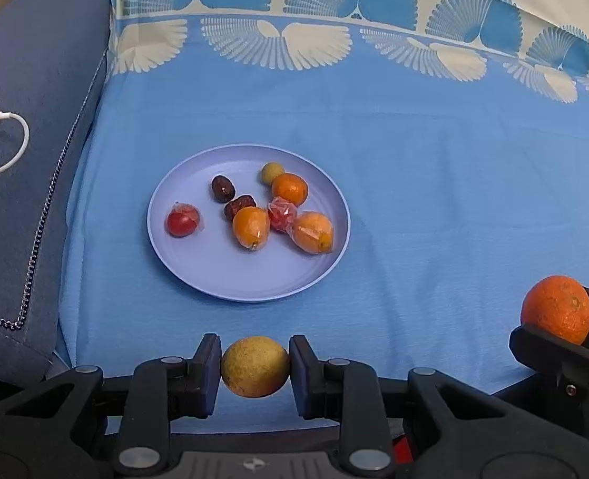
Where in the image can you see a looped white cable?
(26, 137)

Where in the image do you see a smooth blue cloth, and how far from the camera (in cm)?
(452, 191), 46.8 cm

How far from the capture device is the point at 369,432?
0.070m

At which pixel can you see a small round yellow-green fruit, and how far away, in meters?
(255, 367), 0.127 meters

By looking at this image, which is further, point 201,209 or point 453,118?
point 453,118

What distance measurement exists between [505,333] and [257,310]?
0.841 feet

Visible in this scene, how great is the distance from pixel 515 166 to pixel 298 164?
13.50 inches

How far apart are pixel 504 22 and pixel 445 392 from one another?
3.048 ft

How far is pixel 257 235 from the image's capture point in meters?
0.361

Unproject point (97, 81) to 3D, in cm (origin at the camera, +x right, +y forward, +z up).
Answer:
(-29.0, 50.1, 24.0)

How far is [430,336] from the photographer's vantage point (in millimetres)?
348

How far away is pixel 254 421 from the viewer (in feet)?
0.949

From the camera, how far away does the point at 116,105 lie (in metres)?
0.491

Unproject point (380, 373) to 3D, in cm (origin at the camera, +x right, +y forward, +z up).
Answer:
(7.7, 32.5, -11.7)

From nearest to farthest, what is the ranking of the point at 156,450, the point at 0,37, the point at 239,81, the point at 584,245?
the point at 156,450 < the point at 0,37 < the point at 584,245 < the point at 239,81

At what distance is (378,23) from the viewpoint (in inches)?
27.19

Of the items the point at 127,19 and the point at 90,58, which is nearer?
the point at 90,58

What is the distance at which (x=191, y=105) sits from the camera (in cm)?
51.5

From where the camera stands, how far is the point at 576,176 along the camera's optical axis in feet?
1.744

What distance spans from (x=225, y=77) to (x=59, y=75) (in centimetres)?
26.0
